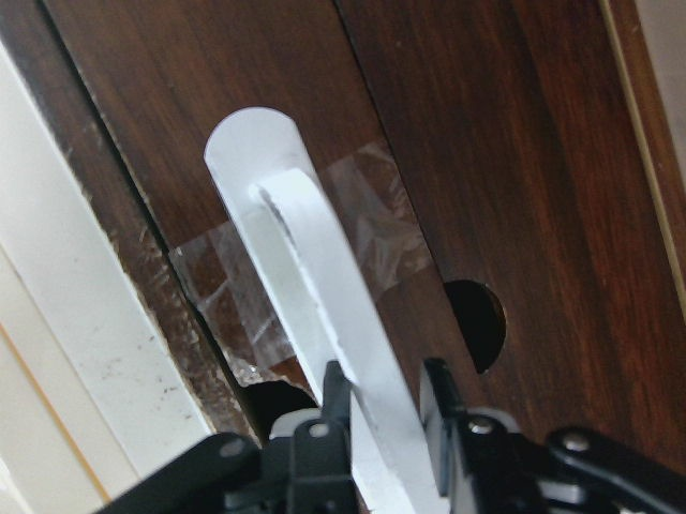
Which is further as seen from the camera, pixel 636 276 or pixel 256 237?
pixel 636 276

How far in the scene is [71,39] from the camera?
5.62 inches

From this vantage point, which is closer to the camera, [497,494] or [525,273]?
[497,494]

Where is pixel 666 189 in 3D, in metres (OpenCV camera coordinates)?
(0.129, -0.027, 0.204)

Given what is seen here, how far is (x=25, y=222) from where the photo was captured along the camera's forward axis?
0.149 m

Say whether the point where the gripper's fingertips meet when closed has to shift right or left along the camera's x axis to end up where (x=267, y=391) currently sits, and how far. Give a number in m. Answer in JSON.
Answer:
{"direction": "left", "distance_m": 0.041}

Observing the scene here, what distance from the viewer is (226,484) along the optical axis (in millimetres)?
95

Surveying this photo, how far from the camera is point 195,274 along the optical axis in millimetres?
160

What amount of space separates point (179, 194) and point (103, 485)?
0.100 m

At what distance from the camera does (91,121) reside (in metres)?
0.147

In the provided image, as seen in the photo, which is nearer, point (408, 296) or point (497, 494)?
point (497, 494)

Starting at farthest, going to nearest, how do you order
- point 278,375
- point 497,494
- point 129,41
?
point 278,375 > point 129,41 > point 497,494

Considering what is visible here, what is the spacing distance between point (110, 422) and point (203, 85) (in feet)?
0.368

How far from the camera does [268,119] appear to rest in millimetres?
156

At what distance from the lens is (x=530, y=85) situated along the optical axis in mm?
183

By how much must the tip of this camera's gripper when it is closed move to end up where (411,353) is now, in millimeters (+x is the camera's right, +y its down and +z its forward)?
(10, -3, 24)

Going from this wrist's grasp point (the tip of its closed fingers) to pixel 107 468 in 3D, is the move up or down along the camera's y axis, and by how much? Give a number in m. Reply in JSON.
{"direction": "down", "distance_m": 0.032}

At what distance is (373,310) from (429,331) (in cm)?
4.6

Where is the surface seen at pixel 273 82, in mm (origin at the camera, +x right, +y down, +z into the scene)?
(-25, -55, 159)

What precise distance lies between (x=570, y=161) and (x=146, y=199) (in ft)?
0.501

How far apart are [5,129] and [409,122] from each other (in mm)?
123

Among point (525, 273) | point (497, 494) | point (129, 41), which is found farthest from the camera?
point (525, 273)

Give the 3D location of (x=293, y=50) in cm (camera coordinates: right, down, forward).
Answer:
(-1.9, -6.5, 16.0)

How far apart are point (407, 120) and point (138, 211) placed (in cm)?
9.2

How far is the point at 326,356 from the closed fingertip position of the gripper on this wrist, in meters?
0.021

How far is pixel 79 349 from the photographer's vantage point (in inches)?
6.21

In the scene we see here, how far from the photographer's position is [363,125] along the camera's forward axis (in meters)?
0.169
